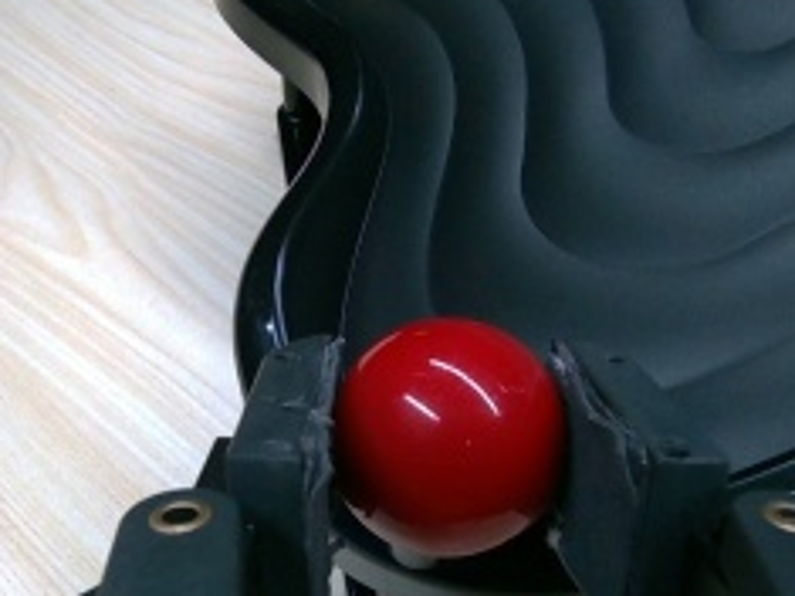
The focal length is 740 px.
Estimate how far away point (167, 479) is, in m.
0.244
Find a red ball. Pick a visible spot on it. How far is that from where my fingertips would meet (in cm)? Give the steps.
Where the fingertips would meet: at (435, 397), depth ~ 11.2 cm
Red ball: at (451, 404), depth ~ 8.9 cm
Forward = object depth - fingertip depth = 8.9 - 11.2 = -2.3 cm
Right of the fingertips ~ 0.0 cm
Down from the fingertips ~ -0.1 cm
Distance = sqrt(forward**2 + right**2 + down**2) = sqrt((-2.3)**2 + 0.0**2 + (-0.1)**2) = 2.3 cm
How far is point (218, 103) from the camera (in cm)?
36.4
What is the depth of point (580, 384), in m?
0.092
